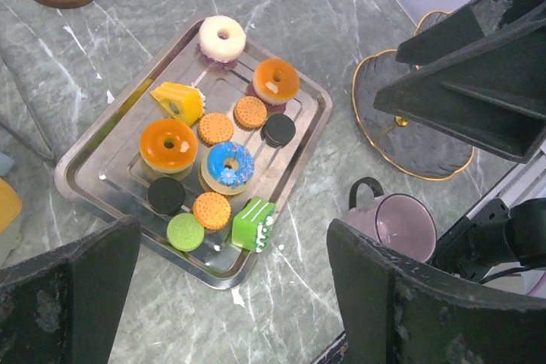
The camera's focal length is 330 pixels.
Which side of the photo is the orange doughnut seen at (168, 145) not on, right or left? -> right
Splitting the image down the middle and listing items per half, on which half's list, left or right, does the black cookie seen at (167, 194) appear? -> left
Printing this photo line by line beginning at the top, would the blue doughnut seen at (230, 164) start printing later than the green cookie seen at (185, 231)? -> no
